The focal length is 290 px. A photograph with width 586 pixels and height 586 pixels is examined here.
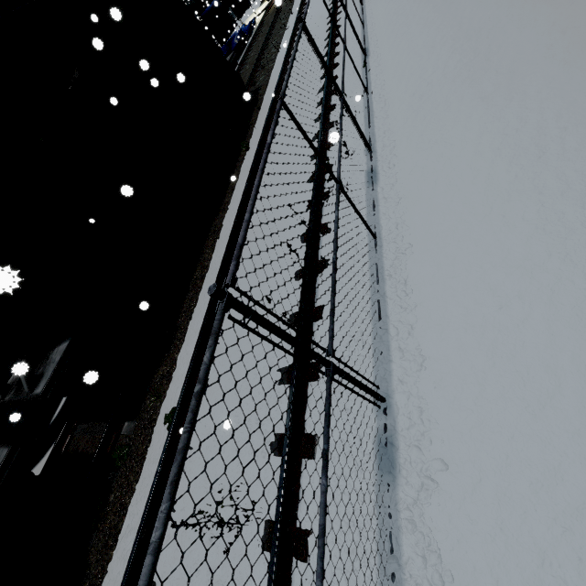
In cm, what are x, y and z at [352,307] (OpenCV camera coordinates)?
(71, 17, 350)

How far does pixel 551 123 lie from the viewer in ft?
11.2

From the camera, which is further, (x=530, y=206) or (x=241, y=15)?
(x=241, y=15)

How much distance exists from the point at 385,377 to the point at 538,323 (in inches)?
52.9

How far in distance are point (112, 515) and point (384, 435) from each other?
4439 mm

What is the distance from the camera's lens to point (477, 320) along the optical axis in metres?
2.70

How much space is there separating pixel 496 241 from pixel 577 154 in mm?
1265

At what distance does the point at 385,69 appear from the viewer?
6.37 meters

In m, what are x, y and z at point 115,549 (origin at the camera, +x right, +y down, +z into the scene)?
(-2.44, 3.54, 4.04)

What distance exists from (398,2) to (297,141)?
211 inches

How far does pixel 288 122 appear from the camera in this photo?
8.05 metres

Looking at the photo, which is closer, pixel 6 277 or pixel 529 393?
pixel 6 277

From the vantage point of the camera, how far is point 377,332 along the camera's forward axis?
124 inches

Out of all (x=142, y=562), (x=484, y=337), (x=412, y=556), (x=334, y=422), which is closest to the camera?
(x=412, y=556)

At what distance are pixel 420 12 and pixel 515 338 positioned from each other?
28.4ft

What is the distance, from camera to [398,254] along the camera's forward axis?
141 inches

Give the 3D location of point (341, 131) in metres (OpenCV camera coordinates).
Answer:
(0.63, -2.12, 3.84)

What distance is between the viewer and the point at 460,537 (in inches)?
80.7

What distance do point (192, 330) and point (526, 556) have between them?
520 cm

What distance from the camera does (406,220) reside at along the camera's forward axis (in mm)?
3826

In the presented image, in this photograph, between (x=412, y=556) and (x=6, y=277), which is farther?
(x=412, y=556)

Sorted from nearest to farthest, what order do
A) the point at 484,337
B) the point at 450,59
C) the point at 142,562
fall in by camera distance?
the point at 484,337 < the point at 142,562 < the point at 450,59

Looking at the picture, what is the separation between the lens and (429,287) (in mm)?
3145
